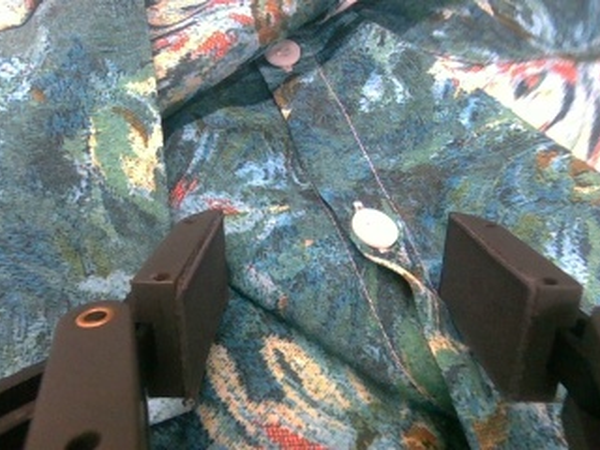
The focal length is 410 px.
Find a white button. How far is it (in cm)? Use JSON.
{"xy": [374, 225], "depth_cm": 10.1}
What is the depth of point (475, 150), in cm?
11.8
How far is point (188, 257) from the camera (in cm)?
7.4
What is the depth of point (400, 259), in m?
0.097
